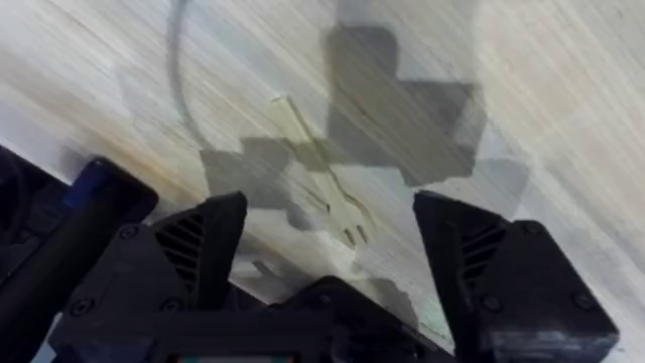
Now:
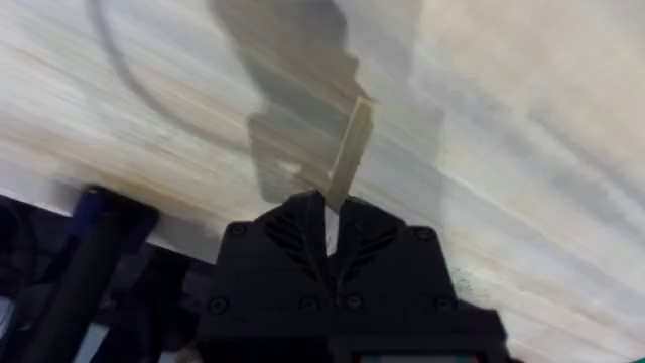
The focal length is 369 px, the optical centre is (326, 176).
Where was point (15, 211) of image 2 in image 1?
[20, 170]
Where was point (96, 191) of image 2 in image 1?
[102, 163]
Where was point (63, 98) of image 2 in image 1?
[95, 66]
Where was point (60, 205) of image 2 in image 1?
[65, 172]
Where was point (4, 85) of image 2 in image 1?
[43, 43]
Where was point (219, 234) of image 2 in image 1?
hidden
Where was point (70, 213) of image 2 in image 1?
[71, 181]
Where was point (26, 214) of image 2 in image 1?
[30, 175]
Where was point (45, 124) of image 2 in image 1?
[71, 88]
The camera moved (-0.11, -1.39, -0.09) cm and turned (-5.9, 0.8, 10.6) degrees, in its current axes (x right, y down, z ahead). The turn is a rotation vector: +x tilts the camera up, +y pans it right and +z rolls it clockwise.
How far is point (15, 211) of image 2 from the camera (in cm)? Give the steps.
Match in image 1: (20, 170)
Lens distortion: small
Corrected for the turn = (20, 170) rotated by (5.9, -0.8, -10.6) degrees = (12, 189)
Parallax in y = 189 - 211 = -22 px
Pixels from centre = 189 - 176 = 13 px
Depth = (focal length × move down - pixels from centre × move ahead) / parallax = (369 × (-1.39) - 13 × (-0.09)) / (-22) = (-512.91 - (-1.17)) / (-22) = -511.74 / (-22) = 23.3 cm
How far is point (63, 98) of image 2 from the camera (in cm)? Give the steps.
Match in image 1: (95, 66)
Lens distortion: small
Corrected for the turn = (95, 66) rotated by (5.9, -0.8, -10.6) degrees = (60, 70)
Parallax in y = 70 - 98 = -28 px
Pixels from centre = 70 - 176 = -106 px
Depth = (focal length × move down - pixels from centre × move ahead) / parallax = (369 × (-1.39) - (-106) × (-0.09)) / (-28) = (-512.91 - 9.54) / (-28) = -522.45 / (-28) = 18.7 cm
